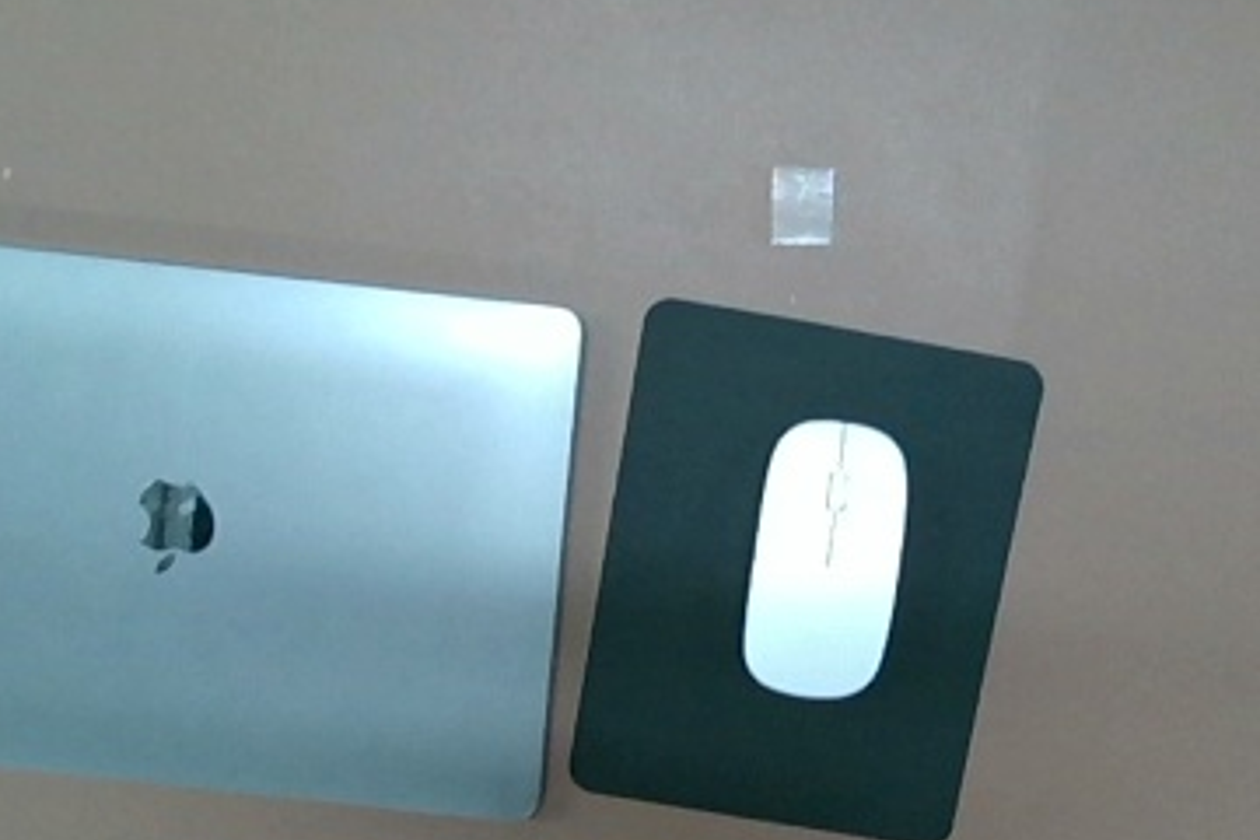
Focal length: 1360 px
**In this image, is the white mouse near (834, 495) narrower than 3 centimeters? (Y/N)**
N

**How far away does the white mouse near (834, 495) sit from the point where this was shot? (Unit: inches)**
The white mouse near (834, 495) lies at roughly 21.6 inches from the camera.

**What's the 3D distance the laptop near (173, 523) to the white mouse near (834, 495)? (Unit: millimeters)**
The real-world distance between the laptop near (173, 523) and the white mouse near (834, 495) is approximately 264 millimeters.

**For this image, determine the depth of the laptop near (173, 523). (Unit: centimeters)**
The laptop near (173, 523) is at a depth of 53.8 centimeters.

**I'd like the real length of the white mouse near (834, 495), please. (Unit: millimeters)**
At full length, the white mouse near (834, 495) measures close to 114 millimeters.

